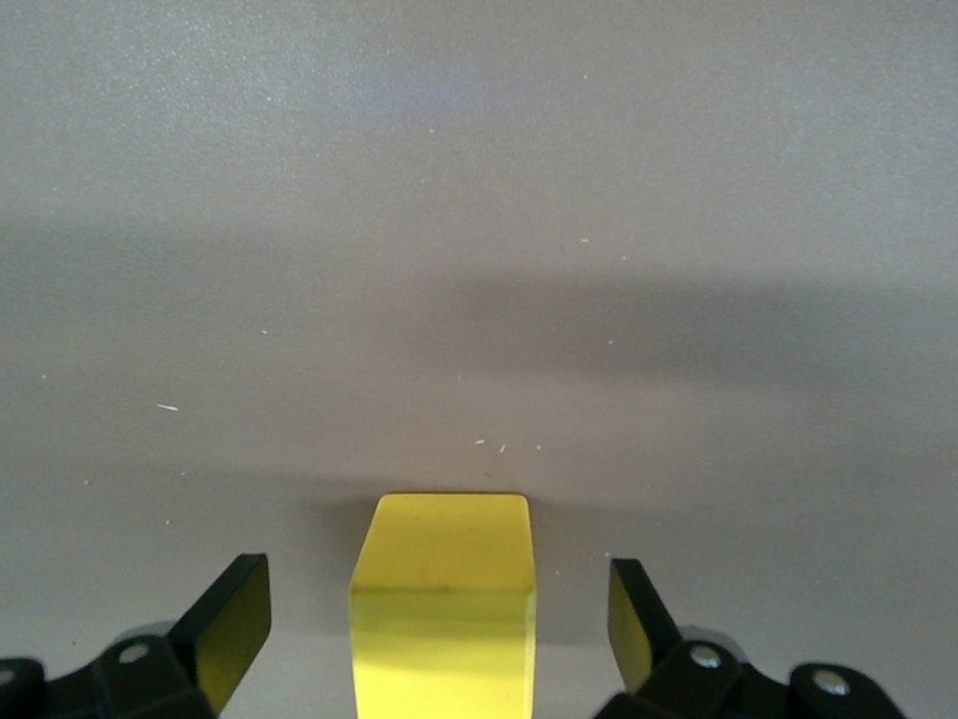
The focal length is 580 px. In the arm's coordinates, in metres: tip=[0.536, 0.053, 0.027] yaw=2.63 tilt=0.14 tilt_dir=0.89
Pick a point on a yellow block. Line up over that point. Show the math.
Yellow block: at (443, 577)
Going straight down, the gripper lands at: (444, 572)
Gap right in the image ≈ 0.001 m
Gap up in the image ≈ 0.005 m
Image right, in the arm's axes = (cos(yaw), sin(yaw)) = (cos(2.63), sin(2.63)) = (-0.872, 0.490)
Image up, in the arm's axes = (-sin(yaw), cos(yaw)) = (-0.490, -0.872)
Move = gap right × image right + gap up × image up = 0.001 × (-0.872, 0.490) + 0.005 × (-0.490, -0.872) = (-0.003, -0.004) m
New position = tip + move = (0.536, 0.053) + (-0.003, -0.004) = (0.533, 0.049) m
Length of the move = √((-0.003)² + (-0.004)²) = 0.005 m
Lined up already (within 0.02 m)? 0.005 < 0.02, so yes
